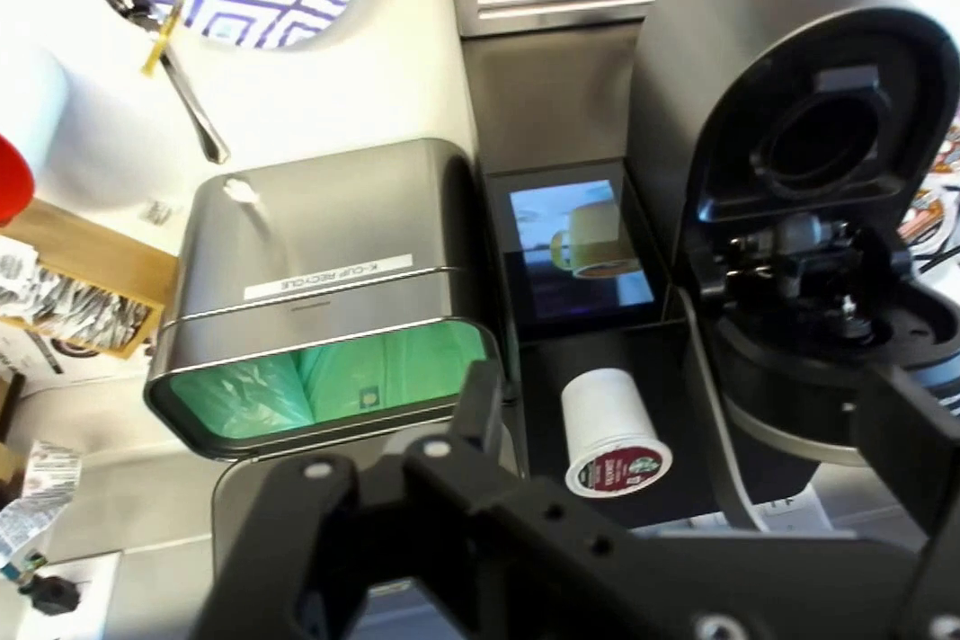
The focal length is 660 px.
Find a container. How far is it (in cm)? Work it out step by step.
Position in the image: (609, 415)
Opposite edges: (614, 368), (620, 496)
Apparent span = sqrt((620 - 614)**2 + (496 - 368)**2) = 128 px
True span ~ 6.2 cm
Depth = focal length * true span / apparent span = 660 * 6.2 / 128 = 32.0 cm
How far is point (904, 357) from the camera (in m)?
0.262
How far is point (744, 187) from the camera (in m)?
0.298
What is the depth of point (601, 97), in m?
0.421
